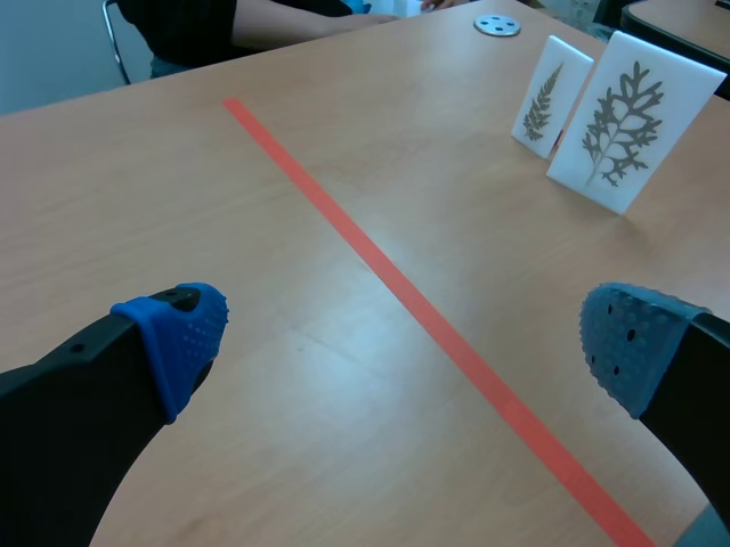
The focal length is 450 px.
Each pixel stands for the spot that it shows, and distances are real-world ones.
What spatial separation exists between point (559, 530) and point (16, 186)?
1.776 ft

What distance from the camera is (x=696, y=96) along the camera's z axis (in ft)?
1.184

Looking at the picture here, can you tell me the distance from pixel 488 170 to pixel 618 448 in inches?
11.93

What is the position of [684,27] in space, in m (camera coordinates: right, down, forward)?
(0.533, -0.432, 0.751)

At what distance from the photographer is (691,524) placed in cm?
27.7

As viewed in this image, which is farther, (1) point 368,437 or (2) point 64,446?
(1) point 368,437

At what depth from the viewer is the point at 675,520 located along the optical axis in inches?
10.93

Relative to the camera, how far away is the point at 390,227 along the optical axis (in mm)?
424

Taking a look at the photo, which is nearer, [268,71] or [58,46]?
[268,71]

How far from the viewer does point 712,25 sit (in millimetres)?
762

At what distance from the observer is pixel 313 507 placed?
0.888 feet

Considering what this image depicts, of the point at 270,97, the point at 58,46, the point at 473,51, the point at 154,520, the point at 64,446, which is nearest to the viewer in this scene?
the point at 64,446

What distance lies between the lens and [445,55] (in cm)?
65.6

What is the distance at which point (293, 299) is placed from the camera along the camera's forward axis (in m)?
0.366

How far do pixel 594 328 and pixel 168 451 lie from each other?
0.275 metres

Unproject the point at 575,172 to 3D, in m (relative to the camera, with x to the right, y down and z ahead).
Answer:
(0.216, -0.116, 0.467)

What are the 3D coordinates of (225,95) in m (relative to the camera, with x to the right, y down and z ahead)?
(-0.178, -0.233, 0.552)

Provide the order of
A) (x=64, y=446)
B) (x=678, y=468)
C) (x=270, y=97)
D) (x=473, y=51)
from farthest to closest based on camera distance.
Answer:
1. (x=473, y=51)
2. (x=270, y=97)
3. (x=678, y=468)
4. (x=64, y=446)

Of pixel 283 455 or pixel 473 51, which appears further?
pixel 473 51

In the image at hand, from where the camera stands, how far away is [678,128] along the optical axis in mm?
382

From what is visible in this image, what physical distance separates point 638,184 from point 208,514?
45.6 centimetres

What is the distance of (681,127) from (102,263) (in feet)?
1.663

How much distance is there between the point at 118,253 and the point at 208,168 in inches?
5.17
